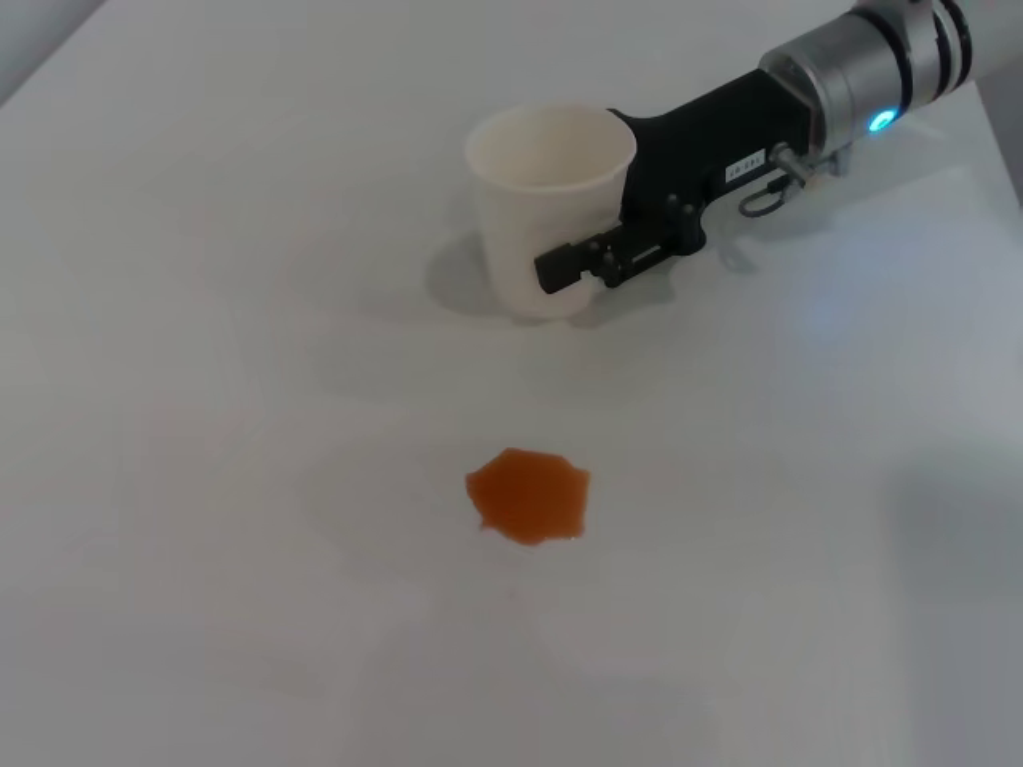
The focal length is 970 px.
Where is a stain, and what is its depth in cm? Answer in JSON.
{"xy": [528, 494], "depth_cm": 39.1}
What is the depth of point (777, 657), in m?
0.343
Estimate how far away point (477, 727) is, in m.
0.324
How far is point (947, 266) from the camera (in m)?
0.496
